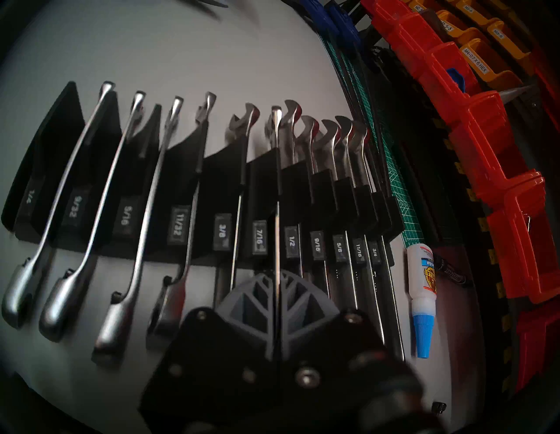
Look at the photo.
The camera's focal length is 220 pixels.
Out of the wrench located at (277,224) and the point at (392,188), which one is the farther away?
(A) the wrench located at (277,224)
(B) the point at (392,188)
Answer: B
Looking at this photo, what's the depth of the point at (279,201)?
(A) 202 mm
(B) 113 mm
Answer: B
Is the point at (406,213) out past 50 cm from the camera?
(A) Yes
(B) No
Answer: B
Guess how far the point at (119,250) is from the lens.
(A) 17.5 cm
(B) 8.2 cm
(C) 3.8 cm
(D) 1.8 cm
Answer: B
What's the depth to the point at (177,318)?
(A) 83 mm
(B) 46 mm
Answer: A
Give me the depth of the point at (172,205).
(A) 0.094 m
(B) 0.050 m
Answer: A
